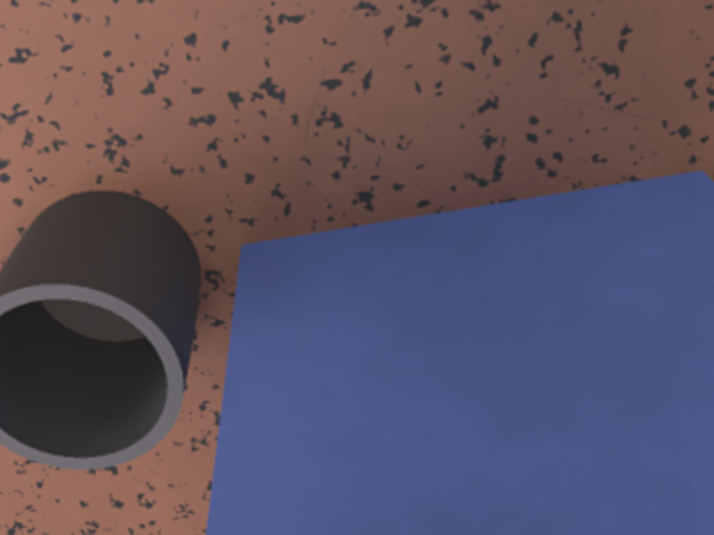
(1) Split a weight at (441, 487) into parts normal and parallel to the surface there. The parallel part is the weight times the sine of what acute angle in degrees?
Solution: 90 deg.
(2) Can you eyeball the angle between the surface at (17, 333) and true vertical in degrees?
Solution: 1 deg.
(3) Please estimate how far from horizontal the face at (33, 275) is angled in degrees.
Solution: 90 deg.
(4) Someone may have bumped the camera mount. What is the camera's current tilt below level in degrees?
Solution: 59 deg.
